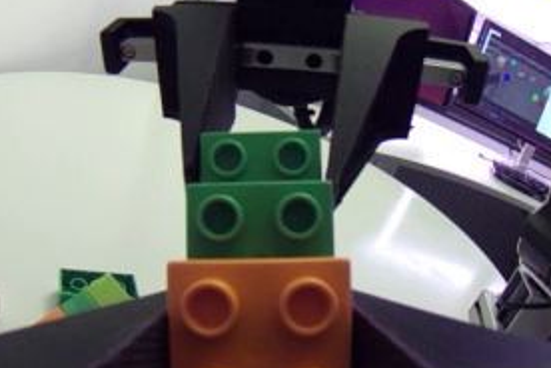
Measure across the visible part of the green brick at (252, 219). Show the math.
Real size: about 2.9 cm
Endpoints: (189, 221), (331, 217)
Size in the image = sqrt((331 - 189)^2 + (221 - 217)^2) = 142 px
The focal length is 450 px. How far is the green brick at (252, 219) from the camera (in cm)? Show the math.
Distance = focal length * real size / size in the image = 450 * 2.9 / 142 = 9.2 cm
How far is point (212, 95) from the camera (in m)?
0.153
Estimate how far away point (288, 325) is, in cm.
7.8
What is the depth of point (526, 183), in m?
1.430
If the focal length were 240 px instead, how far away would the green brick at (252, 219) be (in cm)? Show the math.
Distance = focal length * real size / size in the image = 240 * 2.9 / 142 = 4.9 cm
